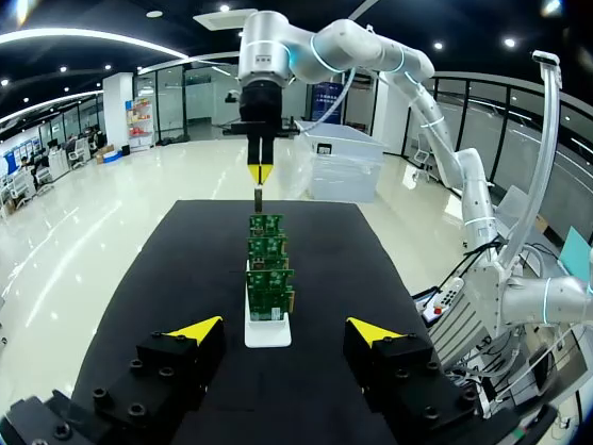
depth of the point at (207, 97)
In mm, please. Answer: Approximately 4708 mm.
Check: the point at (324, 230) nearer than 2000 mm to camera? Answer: yes
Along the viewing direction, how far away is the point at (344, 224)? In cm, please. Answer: Somewhere near 71.8 cm.
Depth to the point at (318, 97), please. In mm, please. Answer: Estimated at 4383 mm.
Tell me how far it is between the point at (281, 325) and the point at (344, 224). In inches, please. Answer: Best guess: 16.9 in.
